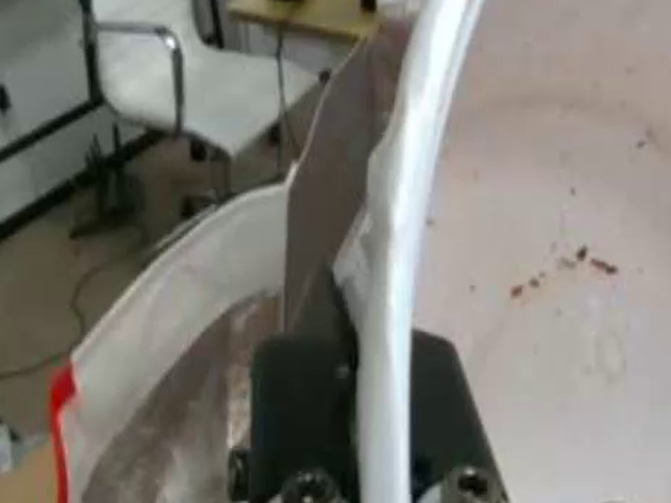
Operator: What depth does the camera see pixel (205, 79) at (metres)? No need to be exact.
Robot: 2.33 metres.
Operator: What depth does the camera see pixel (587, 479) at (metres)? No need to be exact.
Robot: 0.21 metres.
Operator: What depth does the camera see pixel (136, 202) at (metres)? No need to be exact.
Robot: 2.97 metres.
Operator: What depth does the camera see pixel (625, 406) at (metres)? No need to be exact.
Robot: 0.22 metres.
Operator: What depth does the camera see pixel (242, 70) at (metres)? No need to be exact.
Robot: 2.36 metres.
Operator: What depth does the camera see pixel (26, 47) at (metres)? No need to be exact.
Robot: 2.81 metres.
